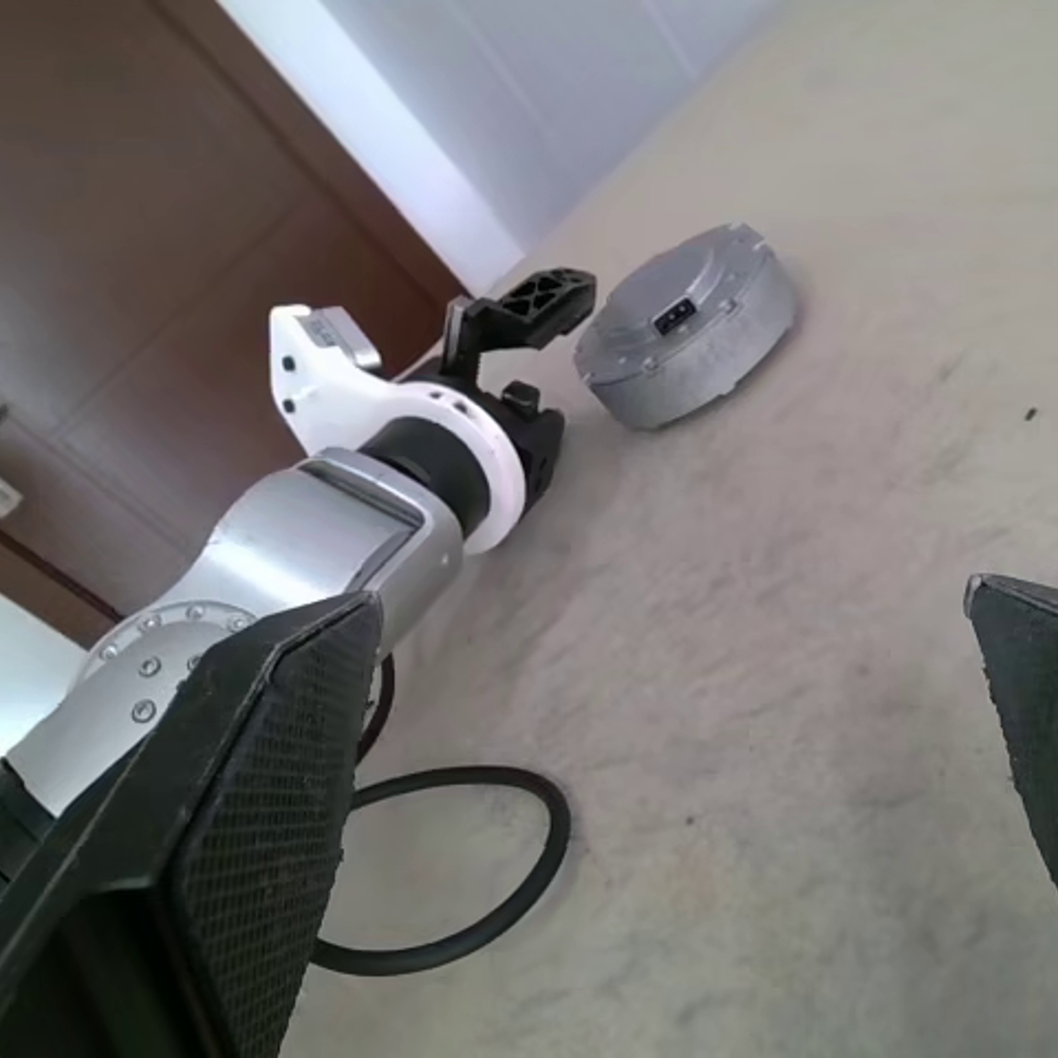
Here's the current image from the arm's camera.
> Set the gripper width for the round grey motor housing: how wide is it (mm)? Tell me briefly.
Best guess: 84 millimetres.
